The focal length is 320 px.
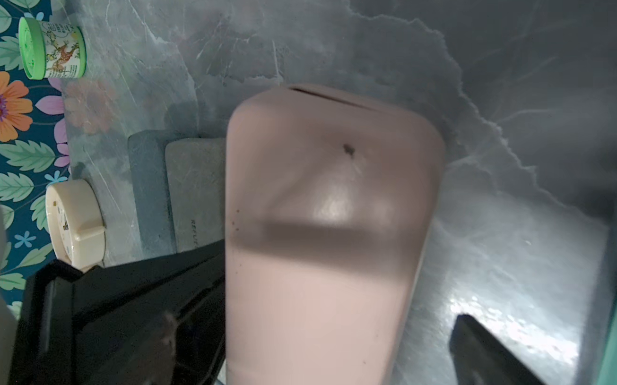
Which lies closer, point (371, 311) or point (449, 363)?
point (371, 311)

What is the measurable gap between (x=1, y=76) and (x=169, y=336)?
0.603 metres

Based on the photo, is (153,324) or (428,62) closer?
(153,324)

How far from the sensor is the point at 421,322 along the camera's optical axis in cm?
16.5

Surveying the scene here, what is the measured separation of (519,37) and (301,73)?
0.345 feet

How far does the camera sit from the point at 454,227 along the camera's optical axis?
14.5 cm

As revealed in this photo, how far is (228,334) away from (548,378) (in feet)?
0.417

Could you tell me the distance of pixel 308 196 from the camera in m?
0.088

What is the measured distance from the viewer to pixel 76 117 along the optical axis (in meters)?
0.439

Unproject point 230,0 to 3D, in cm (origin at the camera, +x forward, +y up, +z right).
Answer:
(20.3, 12.3, -5.4)

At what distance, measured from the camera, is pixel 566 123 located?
0.114 metres

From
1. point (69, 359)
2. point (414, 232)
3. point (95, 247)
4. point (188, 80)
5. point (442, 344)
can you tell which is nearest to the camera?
point (414, 232)

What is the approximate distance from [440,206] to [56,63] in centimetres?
44.7

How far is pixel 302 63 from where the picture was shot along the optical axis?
0.178 metres

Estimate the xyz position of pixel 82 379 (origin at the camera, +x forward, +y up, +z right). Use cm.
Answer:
(11.6, -6.0, -7.9)

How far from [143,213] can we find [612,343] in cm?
28.6

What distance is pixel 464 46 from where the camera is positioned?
127mm

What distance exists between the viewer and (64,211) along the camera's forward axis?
0.421 metres

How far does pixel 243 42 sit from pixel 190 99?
78 mm

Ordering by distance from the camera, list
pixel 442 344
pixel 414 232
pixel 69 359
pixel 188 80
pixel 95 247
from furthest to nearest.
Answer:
pixel 95 247 → pixel 188 80 → pixel 442 344 → pixel 69 359 → pixel 414 232

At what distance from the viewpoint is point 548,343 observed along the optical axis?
0.441 ft

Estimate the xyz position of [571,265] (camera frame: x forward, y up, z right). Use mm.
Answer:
(123, -24, 97)

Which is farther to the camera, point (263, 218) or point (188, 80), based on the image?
point (188, 80)
